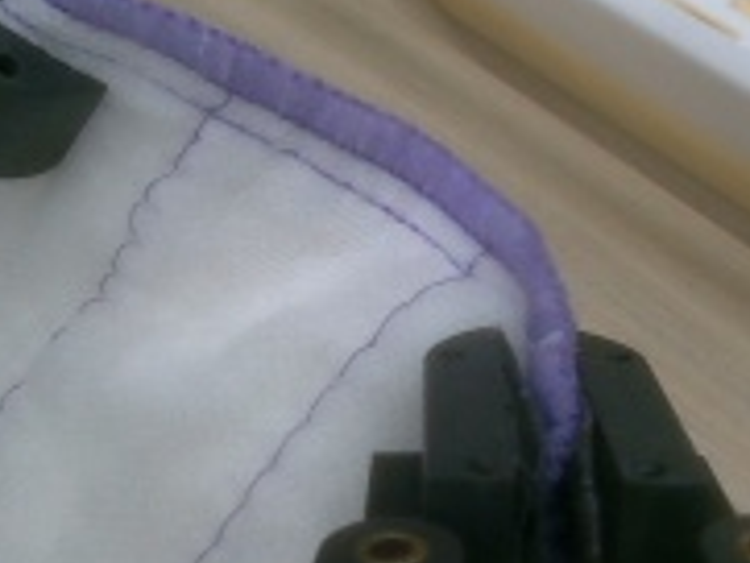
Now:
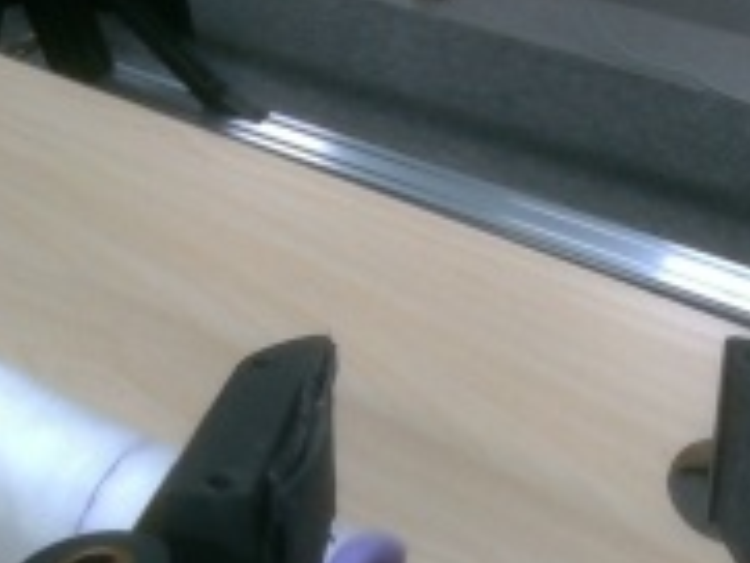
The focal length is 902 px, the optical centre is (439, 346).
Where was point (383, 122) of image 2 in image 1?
out of view
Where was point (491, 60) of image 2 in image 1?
out of view
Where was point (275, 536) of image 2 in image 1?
on the gripper
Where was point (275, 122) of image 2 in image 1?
out of view
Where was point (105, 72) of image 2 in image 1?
out of view
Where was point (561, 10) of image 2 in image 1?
out of view
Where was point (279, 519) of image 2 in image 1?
on the gripper
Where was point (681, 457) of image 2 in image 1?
out of view
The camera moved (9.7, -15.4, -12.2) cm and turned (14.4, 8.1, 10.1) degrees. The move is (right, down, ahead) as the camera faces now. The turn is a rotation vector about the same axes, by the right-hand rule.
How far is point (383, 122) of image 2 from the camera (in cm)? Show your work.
In image 1: out of view, so can't triangulate
Estimated depth ≈ 146.1 cm
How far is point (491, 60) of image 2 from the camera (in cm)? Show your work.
In image 1: out of view, so can't triangulate
Estimated depth ≈ 154.2 cm
